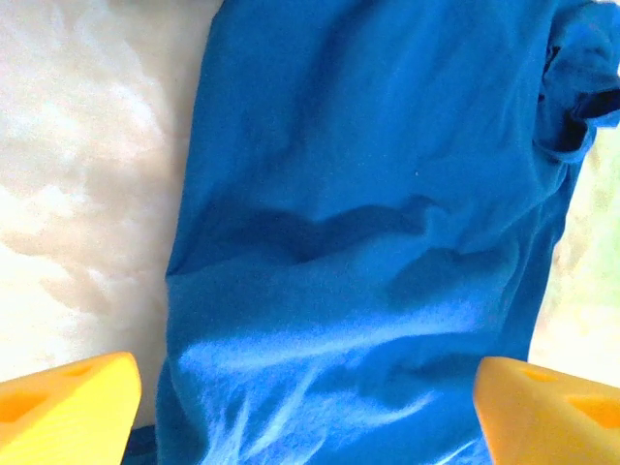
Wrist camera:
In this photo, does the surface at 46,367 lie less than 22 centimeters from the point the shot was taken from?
Yep.
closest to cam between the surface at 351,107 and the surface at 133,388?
surface at 133,388
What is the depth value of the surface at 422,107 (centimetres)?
25.1
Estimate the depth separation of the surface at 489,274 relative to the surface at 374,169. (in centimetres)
4.9
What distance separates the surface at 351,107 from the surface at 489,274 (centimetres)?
16.6
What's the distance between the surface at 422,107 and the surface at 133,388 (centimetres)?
23.3
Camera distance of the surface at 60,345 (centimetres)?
16.3
